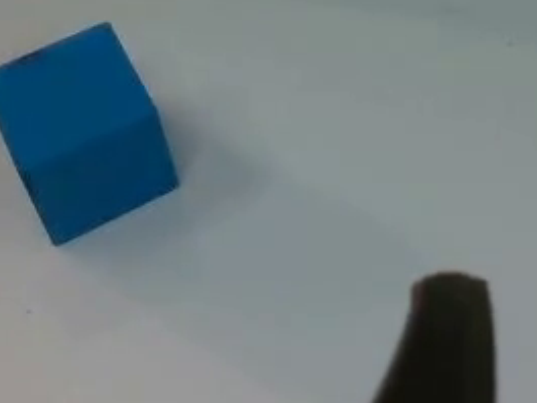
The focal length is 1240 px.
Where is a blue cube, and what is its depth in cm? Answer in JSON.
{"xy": [72, 108], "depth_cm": 43.2}
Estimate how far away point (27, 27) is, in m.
0.524
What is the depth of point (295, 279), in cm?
43.9
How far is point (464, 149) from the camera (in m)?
0.472
